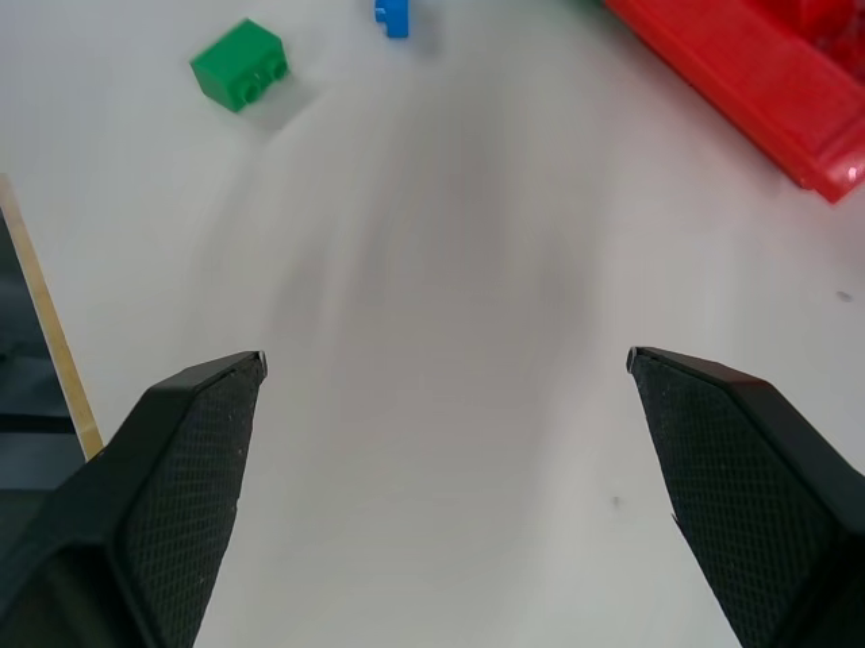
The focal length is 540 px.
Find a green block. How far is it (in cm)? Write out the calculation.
Pixel: (239, 64)
Edges: (206, 94), (279, 38)
Size in pixels = √((279 - 206)² + (94 - 38)²) = 92 px
True size ≈ 3.6 cm
Depth = focal length · true size / size in pixels = 540 · 3.6 / 92 = 21.1 cm
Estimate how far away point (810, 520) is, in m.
0.058
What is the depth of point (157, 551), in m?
0.060
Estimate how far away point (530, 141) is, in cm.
21.0
